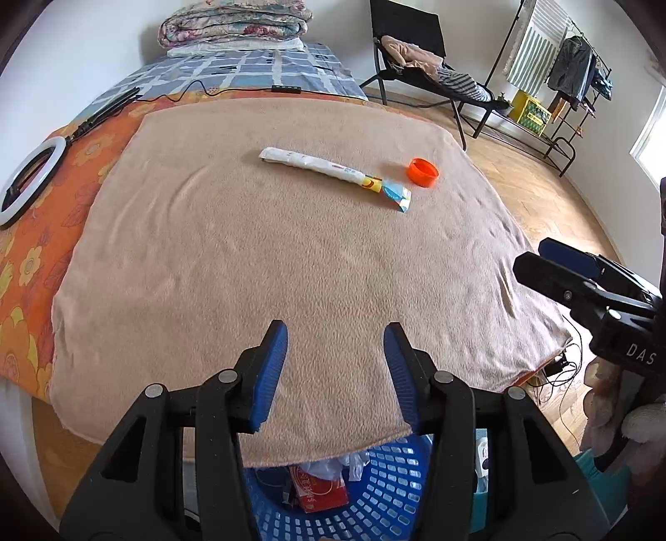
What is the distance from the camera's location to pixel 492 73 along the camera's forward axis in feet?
3.683

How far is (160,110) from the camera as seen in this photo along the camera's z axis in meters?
0.343

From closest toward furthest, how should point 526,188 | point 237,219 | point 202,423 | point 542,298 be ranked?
point 202,423 → point 237,219 → point 542,298 → point 526,188

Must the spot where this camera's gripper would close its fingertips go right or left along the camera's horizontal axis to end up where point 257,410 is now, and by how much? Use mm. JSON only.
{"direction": "left", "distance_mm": 24}

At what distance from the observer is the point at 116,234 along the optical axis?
20.0cm

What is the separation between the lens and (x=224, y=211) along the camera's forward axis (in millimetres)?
245

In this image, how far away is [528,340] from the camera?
0.247 m

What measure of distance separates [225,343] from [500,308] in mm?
297

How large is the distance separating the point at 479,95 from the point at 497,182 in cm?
50.5

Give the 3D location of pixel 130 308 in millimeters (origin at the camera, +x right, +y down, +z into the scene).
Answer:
(-177, 40, 169)

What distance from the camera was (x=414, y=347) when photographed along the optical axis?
0.210m

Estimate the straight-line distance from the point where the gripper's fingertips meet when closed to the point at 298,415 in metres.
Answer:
0.088

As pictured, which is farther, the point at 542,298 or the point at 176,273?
the point at 542,298

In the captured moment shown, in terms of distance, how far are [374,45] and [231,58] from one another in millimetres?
794

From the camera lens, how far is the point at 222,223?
0.777 feet

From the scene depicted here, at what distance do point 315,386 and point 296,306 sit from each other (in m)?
0.068

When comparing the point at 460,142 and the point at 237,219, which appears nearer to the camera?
the point at 237,219

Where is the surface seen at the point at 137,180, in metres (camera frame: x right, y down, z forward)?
(-0.251, -0.105, 0.245)

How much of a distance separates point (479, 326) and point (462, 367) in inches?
2.19

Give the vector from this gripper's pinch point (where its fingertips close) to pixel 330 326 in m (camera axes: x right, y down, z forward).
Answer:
(-0.003, 0.018, 0.076)

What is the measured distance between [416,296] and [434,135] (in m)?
0.414

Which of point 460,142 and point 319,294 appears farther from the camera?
point 460,142

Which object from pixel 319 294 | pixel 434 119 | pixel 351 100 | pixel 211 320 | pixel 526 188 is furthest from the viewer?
pixel 434 119

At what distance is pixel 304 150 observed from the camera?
33.1 centimetres

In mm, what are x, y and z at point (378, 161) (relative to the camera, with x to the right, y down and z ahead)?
(65, -149, 355)

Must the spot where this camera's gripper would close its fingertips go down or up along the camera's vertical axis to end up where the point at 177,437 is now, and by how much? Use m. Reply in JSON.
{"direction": "down", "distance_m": 0.023}

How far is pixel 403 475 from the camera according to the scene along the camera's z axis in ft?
0.773
